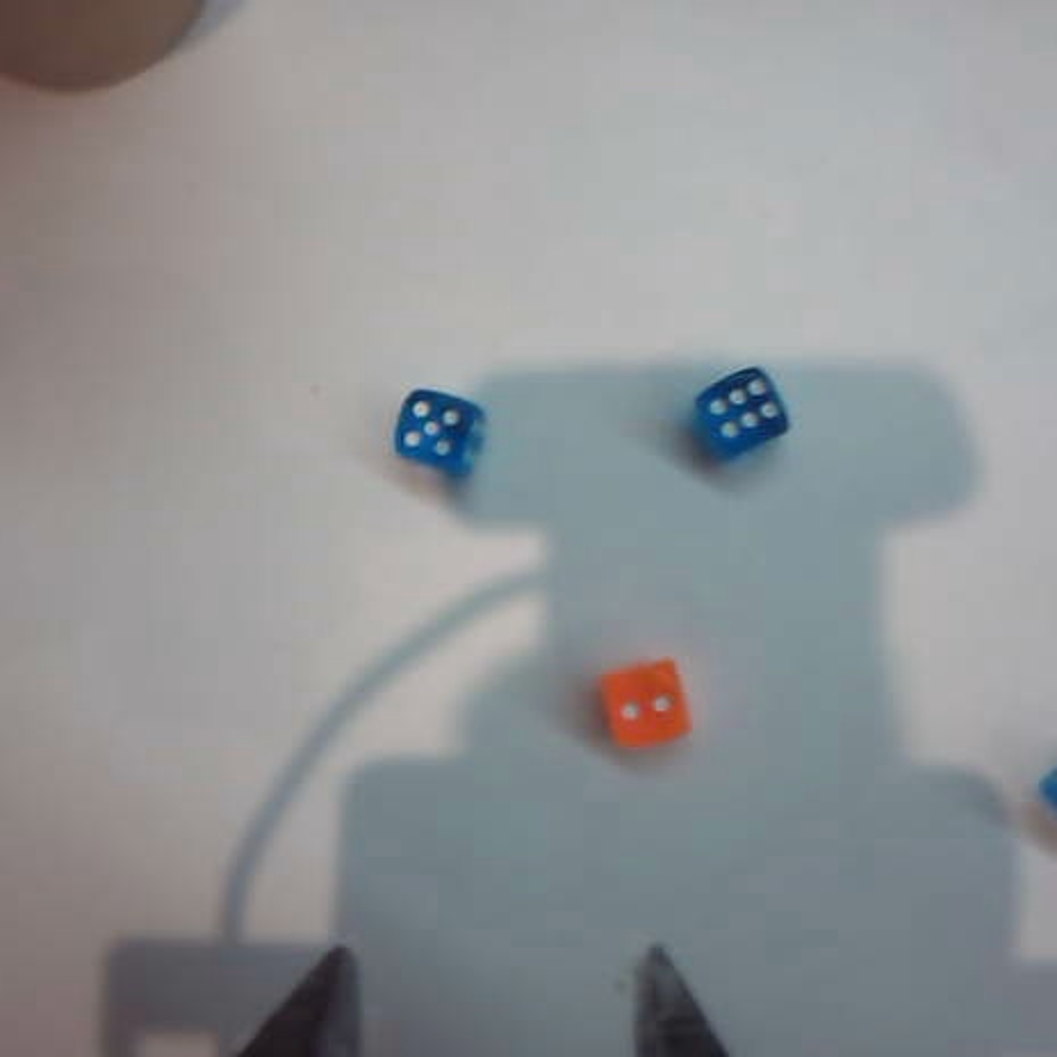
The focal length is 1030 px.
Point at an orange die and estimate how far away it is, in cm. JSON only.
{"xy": [645, 705], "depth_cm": 15.9}
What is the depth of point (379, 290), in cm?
17.5
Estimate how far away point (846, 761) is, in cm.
16.7
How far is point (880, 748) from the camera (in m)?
0.17
